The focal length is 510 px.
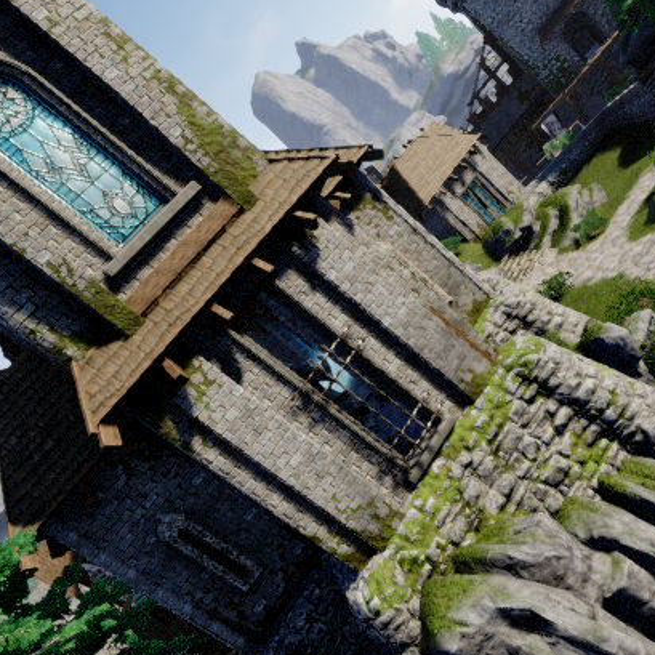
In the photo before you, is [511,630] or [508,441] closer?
[511,630]

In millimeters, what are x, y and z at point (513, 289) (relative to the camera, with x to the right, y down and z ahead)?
(5664, -1114, 15242)

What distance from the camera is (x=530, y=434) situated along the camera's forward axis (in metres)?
10.8

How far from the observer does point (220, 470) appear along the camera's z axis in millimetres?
9683

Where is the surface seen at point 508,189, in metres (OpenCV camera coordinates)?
(12.50, -9.22, 35.31)

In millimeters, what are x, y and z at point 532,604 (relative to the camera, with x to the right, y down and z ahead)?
(3485, 4707, 7856)

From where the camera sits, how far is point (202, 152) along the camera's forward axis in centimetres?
1086

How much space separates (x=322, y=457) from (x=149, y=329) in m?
4.00

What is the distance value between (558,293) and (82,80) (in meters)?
19.6

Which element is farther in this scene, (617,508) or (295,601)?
(295,601)

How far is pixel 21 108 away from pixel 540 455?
12186 millimetres

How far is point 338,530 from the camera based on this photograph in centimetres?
988

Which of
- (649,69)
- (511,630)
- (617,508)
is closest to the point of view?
(511,630)

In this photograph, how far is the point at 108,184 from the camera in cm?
1063

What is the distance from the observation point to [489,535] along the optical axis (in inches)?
382

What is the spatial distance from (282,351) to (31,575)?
92.5 feet

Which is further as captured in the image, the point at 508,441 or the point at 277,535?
the point at 277,535

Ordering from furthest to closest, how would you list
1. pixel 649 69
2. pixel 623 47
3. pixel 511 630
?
pixel 623 47 > pixel 649 69 > pixel 511 630

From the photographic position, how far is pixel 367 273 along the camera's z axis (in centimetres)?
1118

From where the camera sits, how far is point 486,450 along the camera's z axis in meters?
10.5

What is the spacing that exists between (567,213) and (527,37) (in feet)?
113

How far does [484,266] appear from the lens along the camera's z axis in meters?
30.4

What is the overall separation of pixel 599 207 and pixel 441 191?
9.79 m
